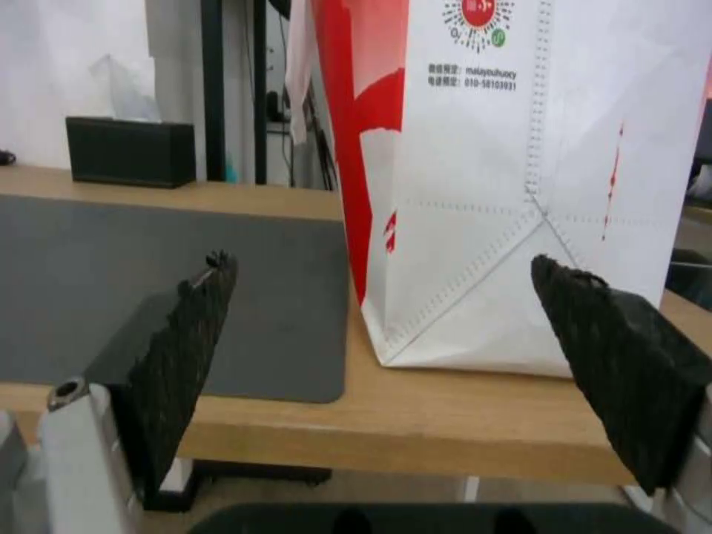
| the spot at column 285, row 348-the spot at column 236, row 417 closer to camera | the spot at column 236, row 417 |
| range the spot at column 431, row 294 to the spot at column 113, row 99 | 0.801 m |
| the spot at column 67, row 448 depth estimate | 0.065 m |
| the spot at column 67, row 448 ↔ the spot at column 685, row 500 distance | 0.122 m |
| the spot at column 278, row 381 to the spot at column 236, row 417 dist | 0.036 m |
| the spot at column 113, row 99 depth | 0.754 m |
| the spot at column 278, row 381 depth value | 0.250 m |
